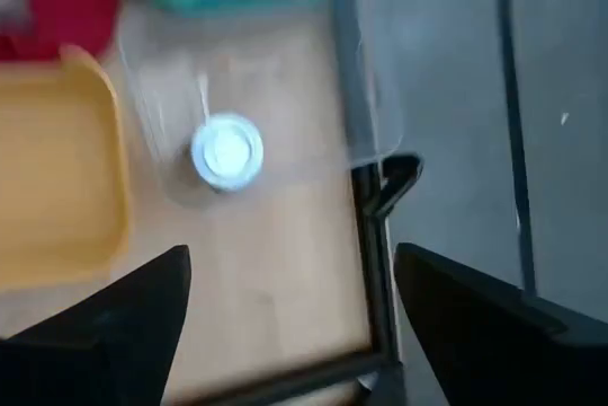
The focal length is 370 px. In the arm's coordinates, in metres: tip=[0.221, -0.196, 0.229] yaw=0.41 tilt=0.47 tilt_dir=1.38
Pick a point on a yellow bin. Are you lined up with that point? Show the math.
Yellow bin: pixel (12, 184)
Where the gripper would land: (194, 229)
Offset right in the image ≈ -0.148 m
Offset up in the image ≈ 0.039 m
Image right, in the arm's axes = (cos(yaw), sin(yaw)) = (cos(0.41), sin(0.41)) = (0.917, 0.399)
Image up, in the arm's axes = (-sin(yaw), cos(yaw)) = (-0.399, 0.917)
Move = offset right × image right + offset up × image up = -0.148 × (0.917, 0.399) + 0.039 × (-0.399, 0.917) = (-0.151, -0.023) m
Target = tip + move = (0.221, -0.196) + (-0.151, -0.023) = (0.070, -0.219) m
Length of the move = √((-0.151)² + (-0.023)²) = 0.153 m
Lined up (within 0.02 m)? 0.153 ≥ 0.02, so no
